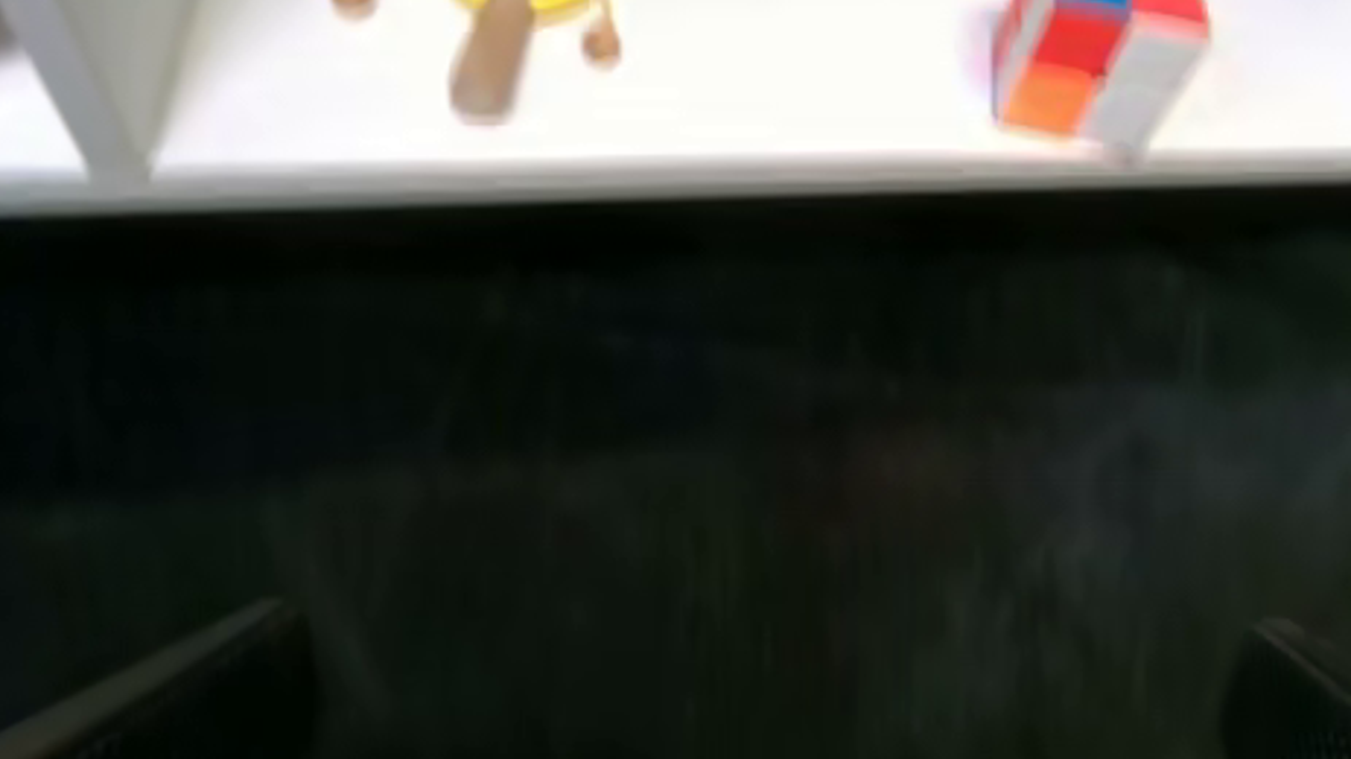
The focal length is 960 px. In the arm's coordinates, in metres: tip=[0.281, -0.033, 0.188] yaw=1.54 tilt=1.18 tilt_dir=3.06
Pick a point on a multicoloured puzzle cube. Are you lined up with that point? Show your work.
Multicoloured puzzle cube: at (1098, 24)
Spot straight below the gripper: below the picture
Gap right in the picture ≈ 0.098 m
Gap up in the picture ≈ 0.206 m
Picture right, in the arm's axes = (cos(yaw), sin(yaw)) = (cos(1.54), sin(1.54)) = (0.031, 1.000)
Picture up, in the arm's axes = (-sin(yaw), cos(yaw)) = (-1.000, 0.031)
Move = gap right × picture right + gap up × picture up = 0.098 × (0.031, 1.000) + 0.206 × (-1.000, 0.031) = (-0.203, 0.104) m
Goal = tip + move = (0.281, -0.033) + (-0.203, 0.104) = (0.078, 0.071) m
Length of the move = √((-0.203)² + 0.104²) = 0.228 m
Lined up (within 0.02 m)? 0.228 ≥ 0.02, so no
